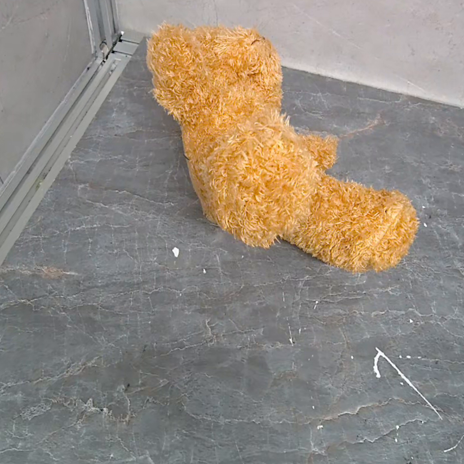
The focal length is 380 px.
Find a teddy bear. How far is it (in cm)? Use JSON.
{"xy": [267, 191], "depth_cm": 21.5}
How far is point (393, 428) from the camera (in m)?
0.294
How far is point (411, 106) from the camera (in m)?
0.487
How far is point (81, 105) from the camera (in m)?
0.500
